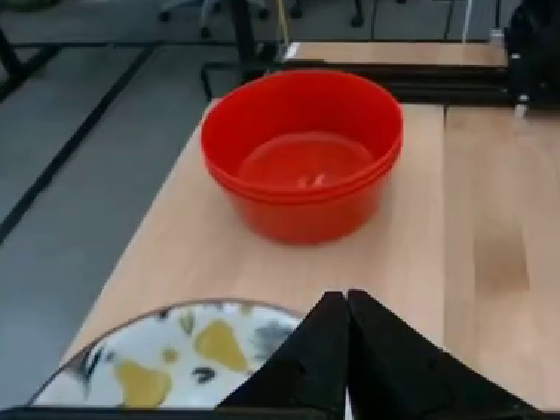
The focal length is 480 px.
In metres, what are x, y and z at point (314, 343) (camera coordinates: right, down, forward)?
(0.005, 0.021, 0.075)

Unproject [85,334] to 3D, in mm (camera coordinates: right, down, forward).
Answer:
(-108, 70, 270)

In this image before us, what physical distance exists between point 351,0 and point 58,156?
194.3 centimetres

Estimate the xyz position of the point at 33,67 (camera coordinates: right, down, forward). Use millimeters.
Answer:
(-1442, -834, 2898)

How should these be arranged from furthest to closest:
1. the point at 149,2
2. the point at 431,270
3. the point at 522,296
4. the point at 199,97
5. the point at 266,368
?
the point at 149,2 → the point at 199,97 → the point at 522,296 → the point at 431,270 → the point at 266,368

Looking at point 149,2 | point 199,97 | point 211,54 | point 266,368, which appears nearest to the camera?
point 266,368

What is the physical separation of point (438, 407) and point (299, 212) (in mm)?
211

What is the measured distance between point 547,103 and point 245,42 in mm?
1896

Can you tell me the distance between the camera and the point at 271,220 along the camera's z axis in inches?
10.92

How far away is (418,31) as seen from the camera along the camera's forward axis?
2.604m

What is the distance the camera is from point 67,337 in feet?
4.973

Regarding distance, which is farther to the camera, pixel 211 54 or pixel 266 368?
pixel 211 54

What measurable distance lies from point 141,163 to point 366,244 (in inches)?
77.23

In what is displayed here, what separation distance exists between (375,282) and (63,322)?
4.995 ft

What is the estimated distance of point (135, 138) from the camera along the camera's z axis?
2270 mm

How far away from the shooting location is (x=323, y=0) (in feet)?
9.987

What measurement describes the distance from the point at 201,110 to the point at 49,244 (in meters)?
0.959

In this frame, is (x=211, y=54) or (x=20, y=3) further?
(x=20, y=3)

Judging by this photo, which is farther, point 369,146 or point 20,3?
point 20,3

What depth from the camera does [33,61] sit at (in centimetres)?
292.1

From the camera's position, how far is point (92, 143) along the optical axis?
229.1cm

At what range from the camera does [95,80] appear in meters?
2.733

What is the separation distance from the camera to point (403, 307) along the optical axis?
255mm
